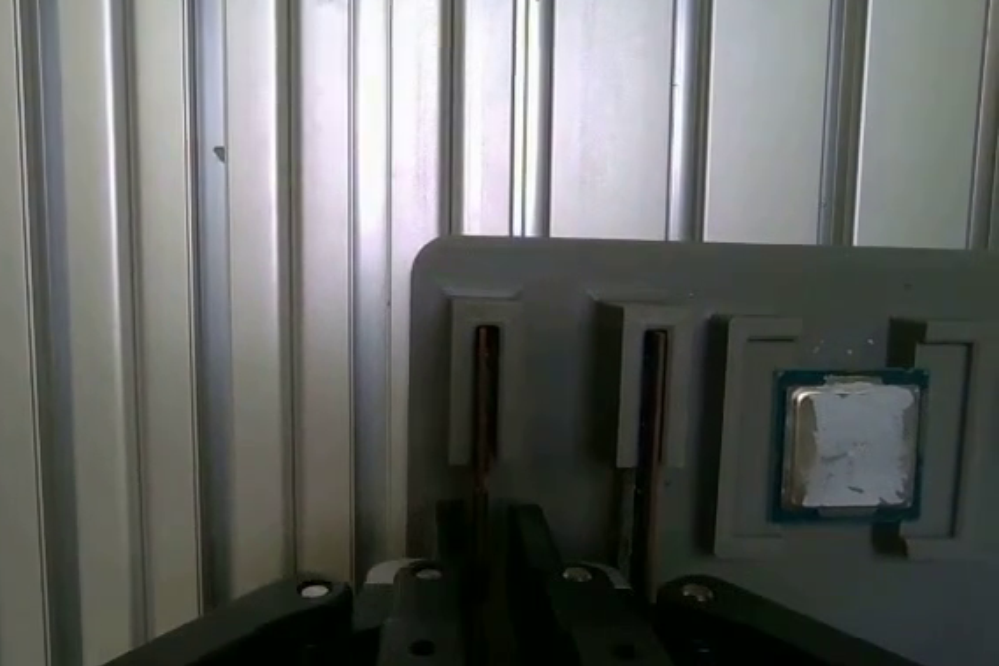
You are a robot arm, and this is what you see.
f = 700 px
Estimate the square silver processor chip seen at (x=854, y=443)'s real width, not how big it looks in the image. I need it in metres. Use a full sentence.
To grasp the square silver processor chip seen at (x=854, y=443), the gripper must open about 0.032 m.
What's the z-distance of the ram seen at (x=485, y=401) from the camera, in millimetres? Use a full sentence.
The ram seen at (x=485, y=401) lies at roughly 146 mm from the camera.
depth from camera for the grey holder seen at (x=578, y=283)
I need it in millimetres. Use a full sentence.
Relative to the camera, the grey holder seen at (x=578, y=283) sits at a depth of 164 mm.
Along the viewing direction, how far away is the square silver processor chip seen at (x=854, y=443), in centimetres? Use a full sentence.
From the lens, the square silver processor chip seen at (x=854, y=443) is about 16.0 cm away.
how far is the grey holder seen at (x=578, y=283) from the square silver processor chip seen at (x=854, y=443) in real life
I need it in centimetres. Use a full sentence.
The distance from the square silver processor chip seen at (x=854, y=443) to the grey holder seen at (x=578, y=283) is 7.4 cm.
